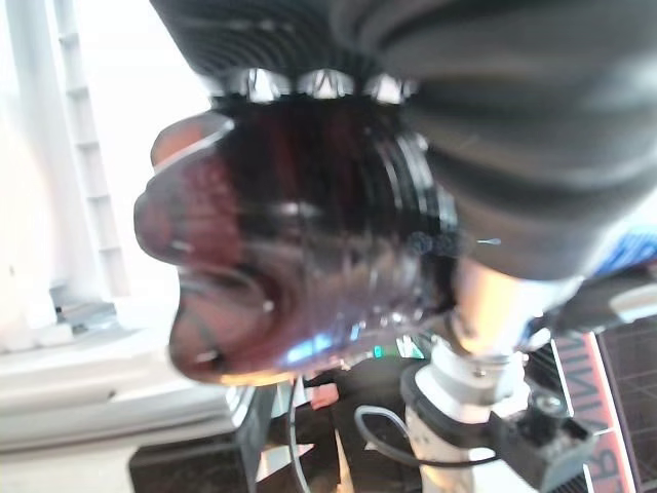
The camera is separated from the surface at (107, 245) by 23.0 cm.
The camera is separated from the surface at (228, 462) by 13.2 cm.
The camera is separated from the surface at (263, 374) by 9.9 cm.
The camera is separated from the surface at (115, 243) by 23.1 cm.
